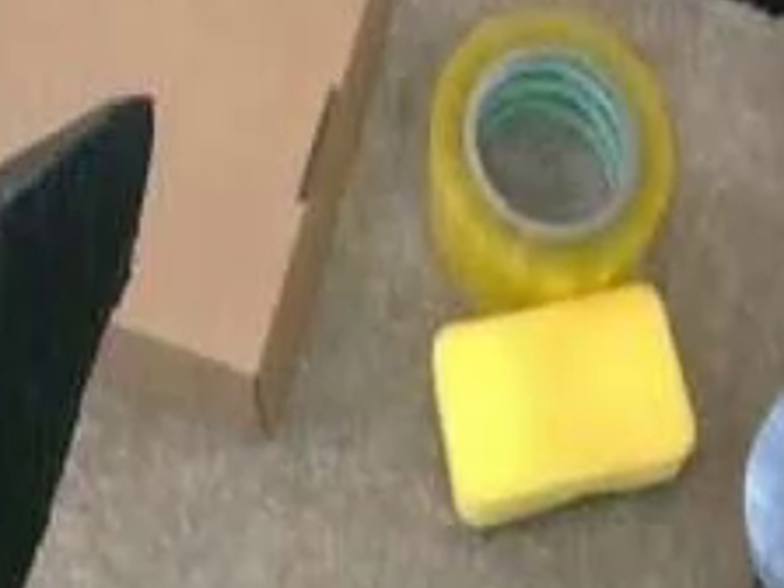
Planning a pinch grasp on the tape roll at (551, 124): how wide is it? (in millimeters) Roughly 119 mm.
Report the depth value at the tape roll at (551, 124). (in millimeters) That's 588 mm.
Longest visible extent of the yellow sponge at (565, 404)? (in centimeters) Roughly 11.4 cm at its longest.
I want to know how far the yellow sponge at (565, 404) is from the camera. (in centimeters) Close to 52.0 cm.
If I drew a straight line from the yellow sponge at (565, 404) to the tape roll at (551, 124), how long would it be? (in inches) About 4.7 in, straight-line.
